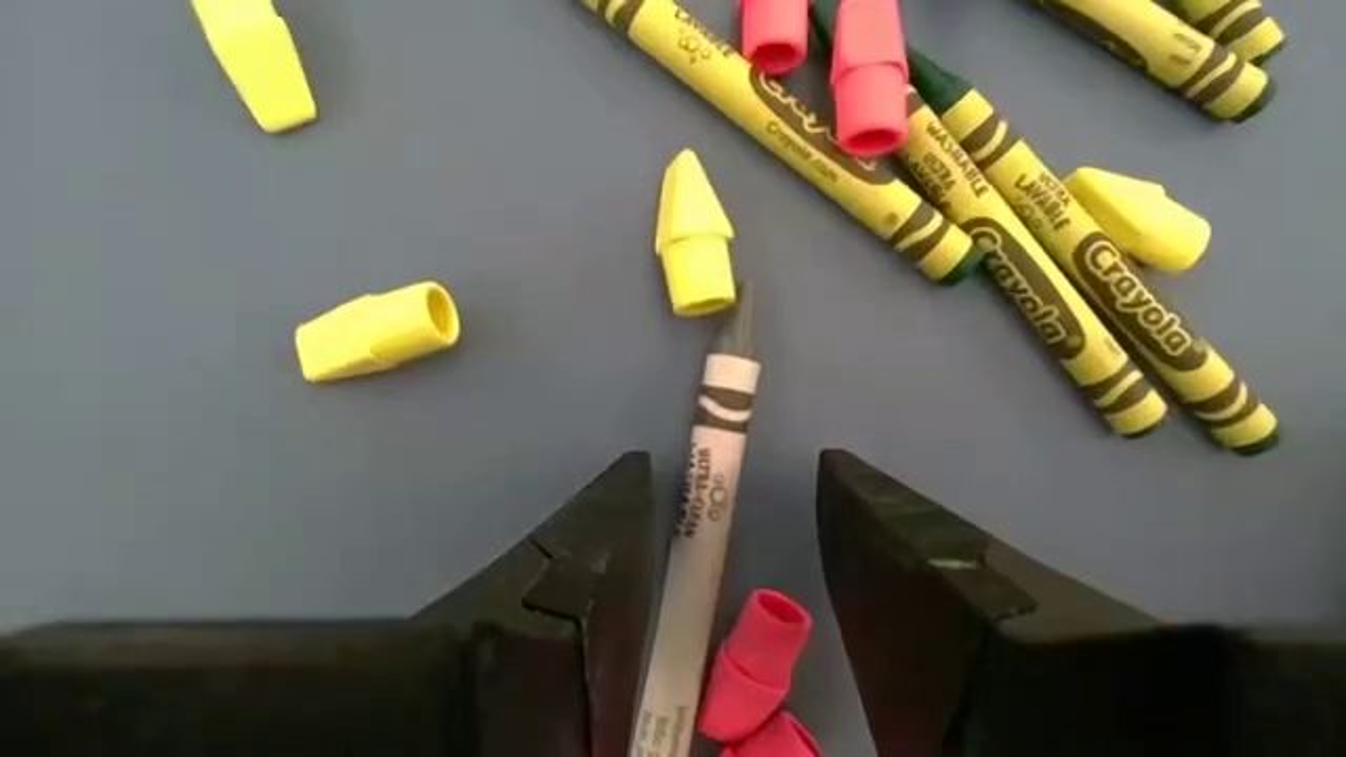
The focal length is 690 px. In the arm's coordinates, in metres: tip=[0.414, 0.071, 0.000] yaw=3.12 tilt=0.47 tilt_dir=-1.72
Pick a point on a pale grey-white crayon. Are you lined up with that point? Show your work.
Pale grey-white crayon: at (711, 455)
Spot straight below the gripper: (740, 496)
Gap right in the picture ~ -0.005 m
Gap up in the picture ~ 0.006 m
Picture right, in the arm's axes = (cos(yaw), sin(yaw)) = (cos(3.12), sin(3.12)) = (-1.000, 0.022)
Picture up, in the arm's axes = (-sin(yaw), cos(yaw)) = (-0.022, -1.000)
Move = gap right * picture right + gap up * picture up = -0.005 * (-1.000, 0.022) + 0.006 * (-0.022, -1.000) = (0.005, -0.006) m
New position = tip + move = (0.414, 0.071) + (0.005, -0.006) = (0.419, 0.065) m
Distance to move = sqrt(0.005**2 + (-0.006)**2) = 0.008 m
Lined up (within 0.02 m)? 0.008 < 0.02, so yes
